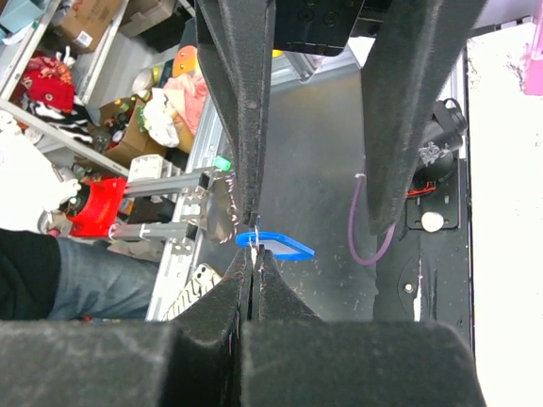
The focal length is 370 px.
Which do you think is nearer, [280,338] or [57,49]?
[280,338]

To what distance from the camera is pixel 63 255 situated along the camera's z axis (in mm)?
1004

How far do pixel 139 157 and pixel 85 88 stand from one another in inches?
17.49

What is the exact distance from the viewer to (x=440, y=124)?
17.17 inches

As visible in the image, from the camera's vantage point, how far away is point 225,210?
2.505ft

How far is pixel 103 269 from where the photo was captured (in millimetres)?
1044

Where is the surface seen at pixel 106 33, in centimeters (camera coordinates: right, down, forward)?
(-92.5, -95.7, 207.4)

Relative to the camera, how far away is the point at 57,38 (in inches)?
76.65

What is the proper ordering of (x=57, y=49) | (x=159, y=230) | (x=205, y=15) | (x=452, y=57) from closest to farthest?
(x=452, y=57), (x=205, y=15), (x=159, y=230), (x=57, y=49)

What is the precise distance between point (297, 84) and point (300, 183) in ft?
0.801

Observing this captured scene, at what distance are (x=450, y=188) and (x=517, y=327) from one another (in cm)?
19.7

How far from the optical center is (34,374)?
31 mm

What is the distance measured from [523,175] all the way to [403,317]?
25.0cm

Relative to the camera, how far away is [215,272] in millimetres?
692

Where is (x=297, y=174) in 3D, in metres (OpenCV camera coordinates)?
(0.049, -0.054, 0.696)

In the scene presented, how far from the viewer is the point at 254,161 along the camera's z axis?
10.9cm

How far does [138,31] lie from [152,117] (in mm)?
1015

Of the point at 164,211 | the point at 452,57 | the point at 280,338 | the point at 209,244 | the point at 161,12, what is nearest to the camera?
the point at 280,338

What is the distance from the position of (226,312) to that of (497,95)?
2.015 feet

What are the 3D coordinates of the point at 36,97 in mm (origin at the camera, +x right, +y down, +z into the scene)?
(-1096, -494, 1714)

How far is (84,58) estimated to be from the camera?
2.027 m

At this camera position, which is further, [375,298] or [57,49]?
[57,49]

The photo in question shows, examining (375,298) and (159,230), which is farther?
(159,230)
